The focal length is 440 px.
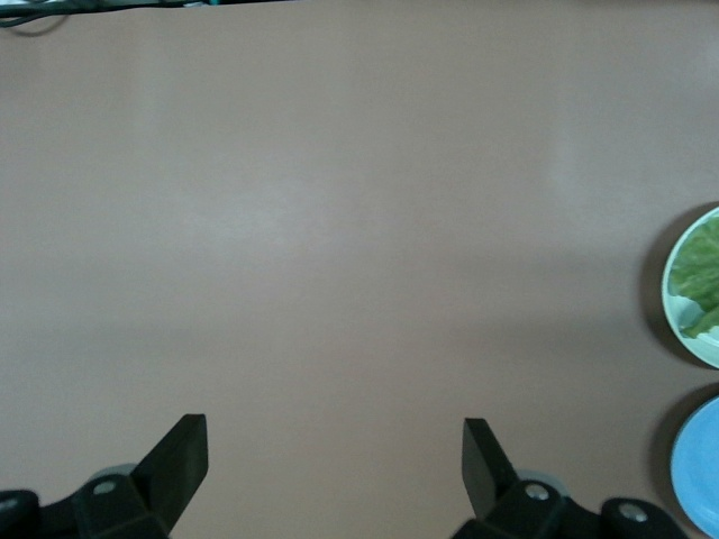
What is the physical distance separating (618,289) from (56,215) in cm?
72.1

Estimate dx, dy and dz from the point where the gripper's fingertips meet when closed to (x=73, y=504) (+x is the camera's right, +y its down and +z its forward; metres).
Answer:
(-0.057, -0.009, -0.064)

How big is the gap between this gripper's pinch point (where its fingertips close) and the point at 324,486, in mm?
456

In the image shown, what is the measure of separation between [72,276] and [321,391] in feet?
1.213

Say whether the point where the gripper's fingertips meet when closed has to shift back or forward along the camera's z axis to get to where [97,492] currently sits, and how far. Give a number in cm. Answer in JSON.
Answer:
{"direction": "back", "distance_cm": 6.2}

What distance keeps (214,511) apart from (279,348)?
0.805ft

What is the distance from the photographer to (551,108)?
505 mm

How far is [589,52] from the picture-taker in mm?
496

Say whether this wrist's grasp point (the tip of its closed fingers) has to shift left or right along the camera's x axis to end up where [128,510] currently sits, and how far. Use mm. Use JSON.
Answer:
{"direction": "left", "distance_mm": 41}

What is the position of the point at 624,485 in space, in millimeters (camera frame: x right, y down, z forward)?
(318, 257, 525)

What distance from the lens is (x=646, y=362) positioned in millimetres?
513

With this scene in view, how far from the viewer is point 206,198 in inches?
21.84

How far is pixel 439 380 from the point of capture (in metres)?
0.539

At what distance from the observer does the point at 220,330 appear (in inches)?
22.23

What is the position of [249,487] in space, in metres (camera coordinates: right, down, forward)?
(-0.150, 0.284, 0.575)

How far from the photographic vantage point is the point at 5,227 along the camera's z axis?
0.586 meters

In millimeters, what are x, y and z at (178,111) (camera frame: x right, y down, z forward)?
(-236, -207, 551)

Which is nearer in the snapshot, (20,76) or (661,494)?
(661,494)

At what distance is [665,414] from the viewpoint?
515 mm

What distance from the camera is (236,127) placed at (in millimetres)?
545

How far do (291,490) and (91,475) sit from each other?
11.19 inches

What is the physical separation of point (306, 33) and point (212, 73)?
5.01 inches

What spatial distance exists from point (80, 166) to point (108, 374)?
28.0cm

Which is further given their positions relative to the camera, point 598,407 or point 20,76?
point 20,76
